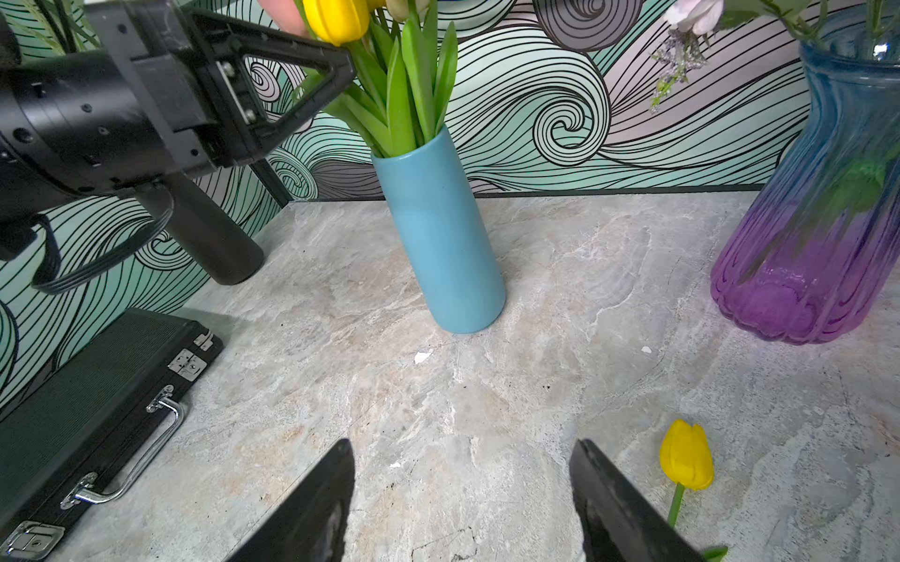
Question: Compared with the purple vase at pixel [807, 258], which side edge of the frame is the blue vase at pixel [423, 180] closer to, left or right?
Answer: Left.

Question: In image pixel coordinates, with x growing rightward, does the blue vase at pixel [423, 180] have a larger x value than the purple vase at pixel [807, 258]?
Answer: No.

